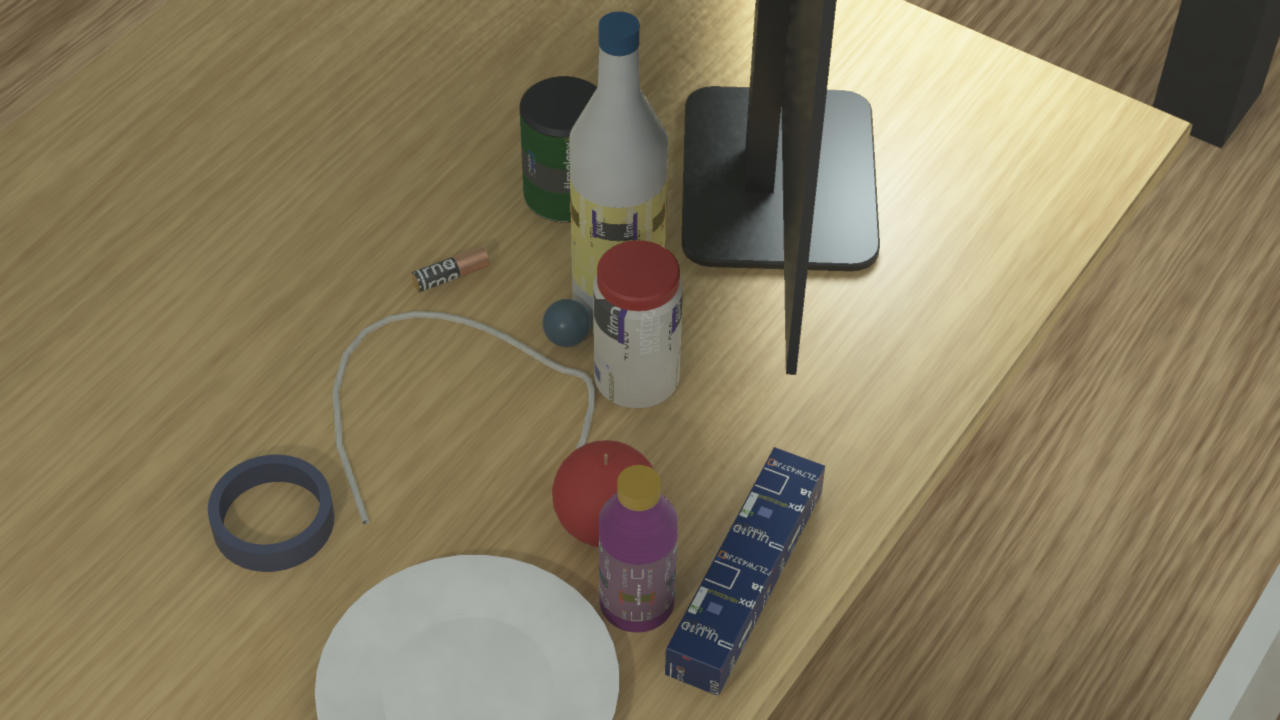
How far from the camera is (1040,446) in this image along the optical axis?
8.497 ft

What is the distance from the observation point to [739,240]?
175.4 cm

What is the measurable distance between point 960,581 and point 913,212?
30.96 inches

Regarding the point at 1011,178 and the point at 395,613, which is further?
the point at 1011,178

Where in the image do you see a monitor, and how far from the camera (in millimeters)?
(750, 163), 1765 millimeters

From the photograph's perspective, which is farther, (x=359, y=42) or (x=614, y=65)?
(x=359, y=42)

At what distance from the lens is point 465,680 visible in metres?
1.48

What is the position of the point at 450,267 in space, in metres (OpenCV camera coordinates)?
(-0.159, -0.078, 1.721)

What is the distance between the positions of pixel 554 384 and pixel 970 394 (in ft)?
1.10

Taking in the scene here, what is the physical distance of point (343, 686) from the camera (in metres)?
1.46

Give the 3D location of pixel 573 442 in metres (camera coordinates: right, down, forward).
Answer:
(-0.053, 0.065, 1.625)

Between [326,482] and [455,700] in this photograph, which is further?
[326,482]

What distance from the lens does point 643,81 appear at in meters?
1.90

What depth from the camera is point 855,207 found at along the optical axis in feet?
5.84

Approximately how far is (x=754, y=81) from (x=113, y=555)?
0.64m

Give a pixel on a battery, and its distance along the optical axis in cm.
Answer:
(450,269), 172.1 cm

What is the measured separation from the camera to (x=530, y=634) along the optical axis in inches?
59.21

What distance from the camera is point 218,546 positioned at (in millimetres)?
1551

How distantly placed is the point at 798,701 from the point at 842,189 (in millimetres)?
773
